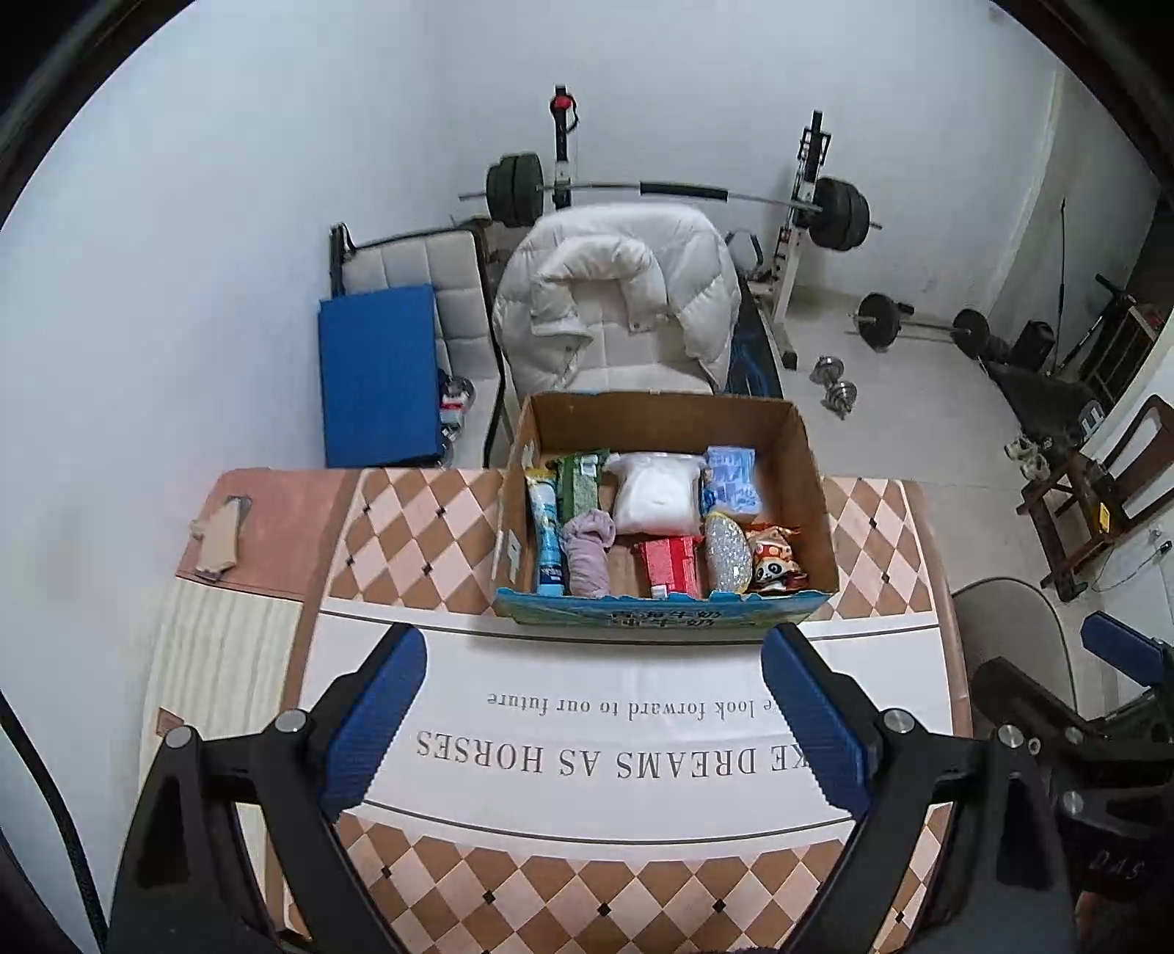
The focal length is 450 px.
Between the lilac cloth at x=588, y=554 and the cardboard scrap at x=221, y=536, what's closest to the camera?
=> lilac cloth
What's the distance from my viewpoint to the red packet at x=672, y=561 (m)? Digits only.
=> 0.489
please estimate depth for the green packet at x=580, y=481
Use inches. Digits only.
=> 20.9
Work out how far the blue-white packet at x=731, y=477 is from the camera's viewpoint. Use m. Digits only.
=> 0.539
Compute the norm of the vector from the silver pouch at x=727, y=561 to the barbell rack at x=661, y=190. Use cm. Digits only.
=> 154.3
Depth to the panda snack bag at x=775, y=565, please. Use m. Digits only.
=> 0.466
